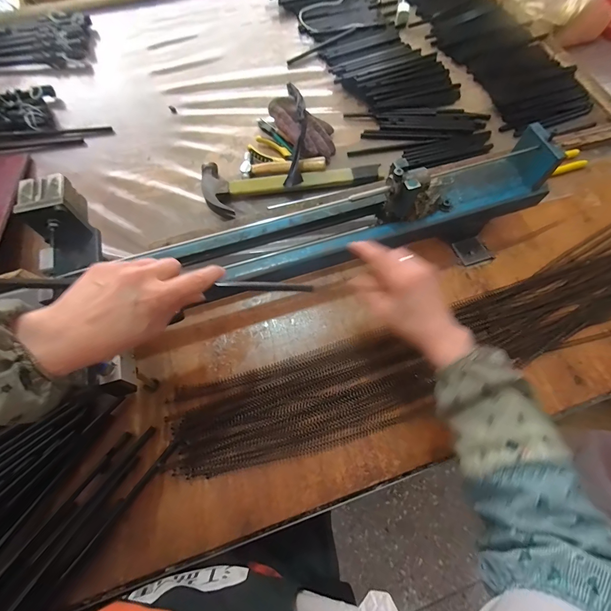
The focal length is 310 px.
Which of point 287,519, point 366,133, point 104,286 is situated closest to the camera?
point 104,286

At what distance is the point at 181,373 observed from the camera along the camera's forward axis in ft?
1.491

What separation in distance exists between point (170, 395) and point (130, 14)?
1.006m

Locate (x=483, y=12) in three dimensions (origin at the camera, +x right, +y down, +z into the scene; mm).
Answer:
(448, -736, 793)

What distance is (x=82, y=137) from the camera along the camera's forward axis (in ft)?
2.220

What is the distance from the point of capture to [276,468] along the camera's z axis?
407 mm

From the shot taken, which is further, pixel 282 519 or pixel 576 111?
pixel 576 111

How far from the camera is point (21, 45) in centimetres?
79.6

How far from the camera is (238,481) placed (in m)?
0.403

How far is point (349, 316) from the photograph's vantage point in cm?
49.8

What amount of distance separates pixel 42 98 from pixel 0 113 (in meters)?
0.090

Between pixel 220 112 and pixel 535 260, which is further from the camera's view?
pixel 220 112

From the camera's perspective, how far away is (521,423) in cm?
28.3

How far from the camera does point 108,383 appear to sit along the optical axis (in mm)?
330

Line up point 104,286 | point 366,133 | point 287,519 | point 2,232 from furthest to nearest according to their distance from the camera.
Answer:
point 366,133
point 2,232
point 287,519
point 104,286

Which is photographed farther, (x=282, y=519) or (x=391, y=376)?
(x=391, y=376)

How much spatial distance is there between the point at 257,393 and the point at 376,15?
96.9 cm

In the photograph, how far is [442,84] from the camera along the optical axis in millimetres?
687

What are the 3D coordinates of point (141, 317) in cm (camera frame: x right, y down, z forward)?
(-13.4, 1.0, 26.1)

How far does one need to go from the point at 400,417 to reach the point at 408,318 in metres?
0.165

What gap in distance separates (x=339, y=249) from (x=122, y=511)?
1.414ft

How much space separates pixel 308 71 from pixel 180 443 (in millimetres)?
797

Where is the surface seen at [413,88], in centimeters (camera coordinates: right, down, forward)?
(23.0, -46.0, 67.1)
